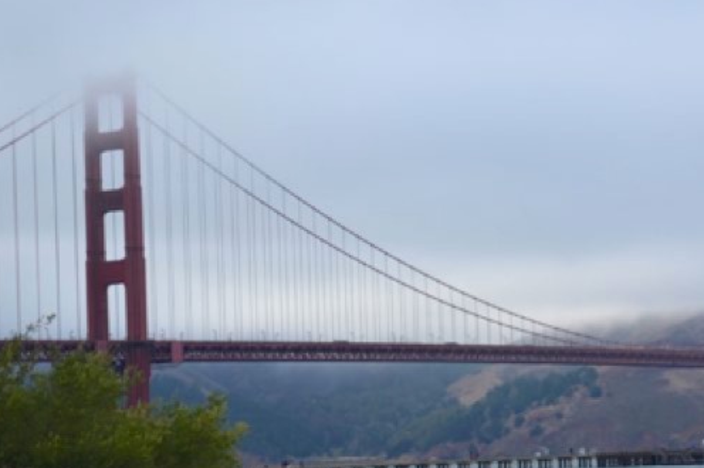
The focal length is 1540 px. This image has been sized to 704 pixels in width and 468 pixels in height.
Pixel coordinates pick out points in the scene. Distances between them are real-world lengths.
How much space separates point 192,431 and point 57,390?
5.47 metres

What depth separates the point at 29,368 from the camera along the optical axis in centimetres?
3435

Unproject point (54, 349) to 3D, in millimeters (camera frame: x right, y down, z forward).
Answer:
(-7656, 3011, 40692)

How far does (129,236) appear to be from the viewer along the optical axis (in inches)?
2655

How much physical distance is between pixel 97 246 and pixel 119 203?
7.27 ft

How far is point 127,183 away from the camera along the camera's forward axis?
6923 cm

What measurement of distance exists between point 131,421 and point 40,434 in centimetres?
305

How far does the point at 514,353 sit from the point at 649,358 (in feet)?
25.2

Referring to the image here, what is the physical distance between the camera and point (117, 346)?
61.7m

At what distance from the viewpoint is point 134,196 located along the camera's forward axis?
224ft

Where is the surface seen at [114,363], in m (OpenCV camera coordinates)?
(-9.04, 4.98, 59.85)

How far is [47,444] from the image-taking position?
31.8 m

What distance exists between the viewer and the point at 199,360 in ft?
204

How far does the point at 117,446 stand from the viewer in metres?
33.4

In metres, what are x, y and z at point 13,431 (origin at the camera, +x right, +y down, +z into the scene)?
(-6.81, 4.01, 31.76)

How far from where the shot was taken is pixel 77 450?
32630 millimetres
